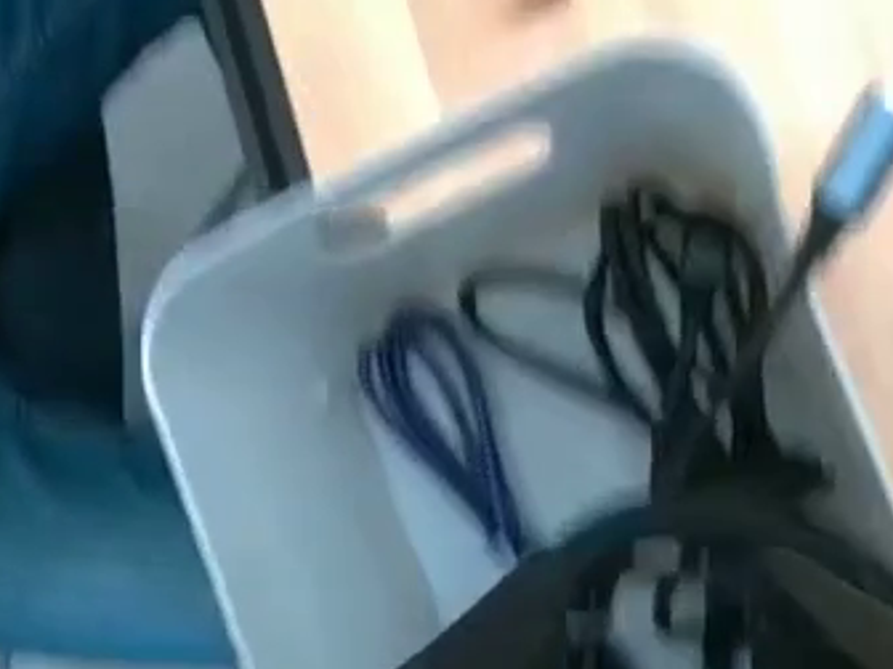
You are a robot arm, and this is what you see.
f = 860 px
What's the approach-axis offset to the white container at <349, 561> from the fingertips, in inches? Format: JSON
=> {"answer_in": 4.0}
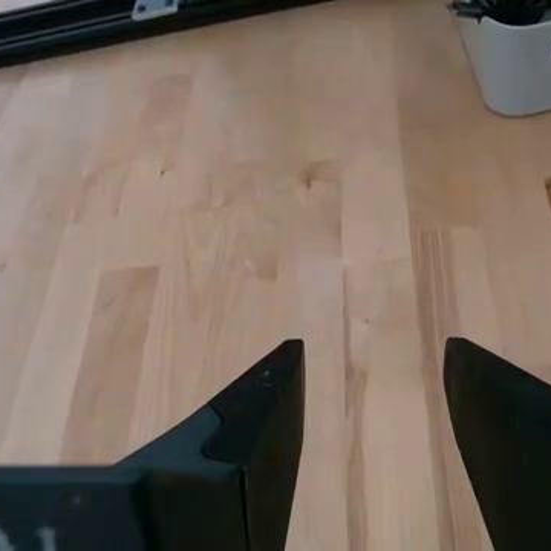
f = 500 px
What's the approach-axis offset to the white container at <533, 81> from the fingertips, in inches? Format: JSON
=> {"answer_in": 10.5}
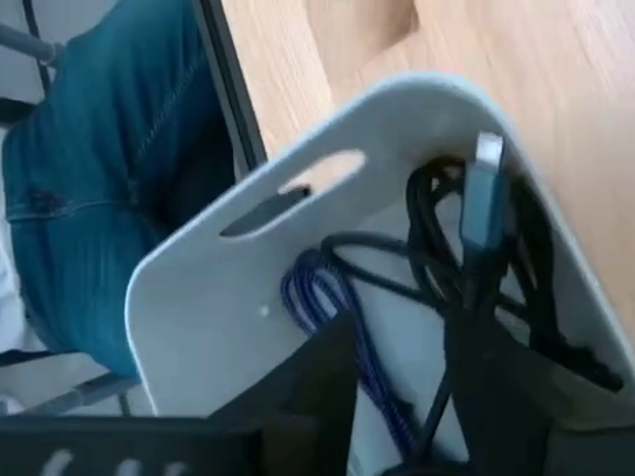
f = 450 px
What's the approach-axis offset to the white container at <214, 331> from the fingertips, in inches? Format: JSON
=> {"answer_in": 2.0}
